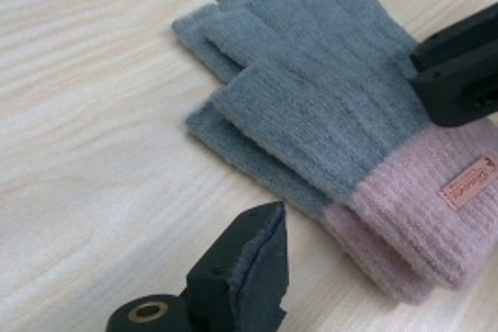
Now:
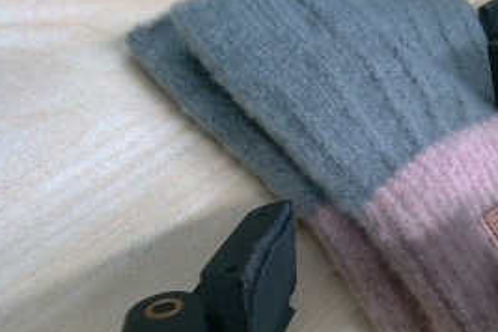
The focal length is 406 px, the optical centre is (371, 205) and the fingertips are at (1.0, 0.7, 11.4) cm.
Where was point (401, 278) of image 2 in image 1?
[384, 239]
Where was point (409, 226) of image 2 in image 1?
[382, 203]
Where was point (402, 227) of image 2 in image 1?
[378, 204]
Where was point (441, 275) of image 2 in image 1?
[409, 231]
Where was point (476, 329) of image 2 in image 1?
[440, 263]
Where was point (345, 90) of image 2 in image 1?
[329, 124]
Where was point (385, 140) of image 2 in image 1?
[361, 153]
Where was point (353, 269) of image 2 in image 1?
[355, 247]
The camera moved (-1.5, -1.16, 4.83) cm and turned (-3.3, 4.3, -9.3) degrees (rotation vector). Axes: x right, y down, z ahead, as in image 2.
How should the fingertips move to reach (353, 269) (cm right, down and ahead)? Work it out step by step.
In image 1: (355, 247)
Lens distortion: small
With the camera's turn undone = (355, 247) rotated by (3.3, -4.3, 9.3) degrees = (320, 218)
Disparity in y = 218 − 269 = -51 px
Pixels from centre = 218 − 205 = 13 px
Depth = (focal length × move down − pixels from centre × move ahead) / disparity = (406 × (-1.16) − 13 × 4.83) / (-51) = (-470.96 − 62.79) / (-51) = -533.75 / (-51) = 10.5 cm
Right of the camera = (x − centre x) × depth / focal length = (353 − 371) × 10.5 / 406 = -0.5 cm
Down from the camera = (y − centre y) × depth / focal length = (269 − 205) × 10.5 / 406 = 1.7 cm
From the fingertips = (right, down, depth) − fingertips = (-0.5, 1.7, 10.5) − (1.0, 0.7, 11.4) = (-1.5, 1.0, -0.9) cm
Between the fingers? yes
